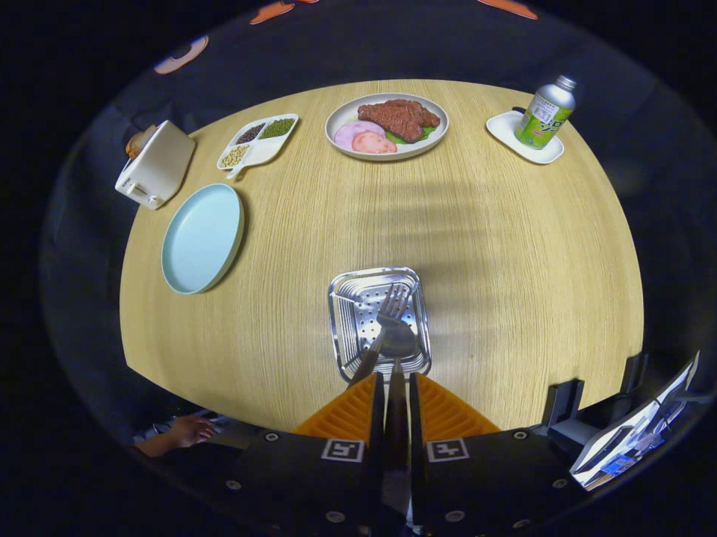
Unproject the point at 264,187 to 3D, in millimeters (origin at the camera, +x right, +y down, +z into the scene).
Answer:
(-167, -159, 380)

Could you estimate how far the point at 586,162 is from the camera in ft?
0.884

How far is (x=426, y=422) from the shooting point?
7.9 cm

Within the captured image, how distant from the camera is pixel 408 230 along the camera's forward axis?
0.308 metres

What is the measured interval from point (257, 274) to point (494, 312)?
328 mm

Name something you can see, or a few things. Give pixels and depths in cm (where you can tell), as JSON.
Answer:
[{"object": "fork", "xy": [385, 317], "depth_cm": 27.3}, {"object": "spoon", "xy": [397, 350]}, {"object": "round wooden table", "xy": [511, 246], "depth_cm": 27.4}, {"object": "white toaster", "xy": [154, 165]}, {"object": "small white tray", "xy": [507, 128], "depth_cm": 31.3}, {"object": "empty light blue plate", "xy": [202, 237], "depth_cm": 37.5}]

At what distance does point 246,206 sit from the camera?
0.378m

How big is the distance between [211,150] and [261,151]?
235 millimetres

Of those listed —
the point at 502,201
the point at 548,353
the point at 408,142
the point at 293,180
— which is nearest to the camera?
the point at 548,353

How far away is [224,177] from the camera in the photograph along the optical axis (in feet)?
1.372

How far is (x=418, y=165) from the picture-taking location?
330 mm

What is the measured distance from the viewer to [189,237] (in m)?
0.382

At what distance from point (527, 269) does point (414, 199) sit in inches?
7.38

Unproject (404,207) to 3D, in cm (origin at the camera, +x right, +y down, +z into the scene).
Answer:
(6.0, -9.5, 31.7)

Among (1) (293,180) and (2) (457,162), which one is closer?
(2) (457,162)

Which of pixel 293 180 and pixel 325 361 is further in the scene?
pixel 293 180

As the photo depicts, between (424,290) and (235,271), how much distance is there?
0.282 meters

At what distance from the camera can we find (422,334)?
10.40 inches
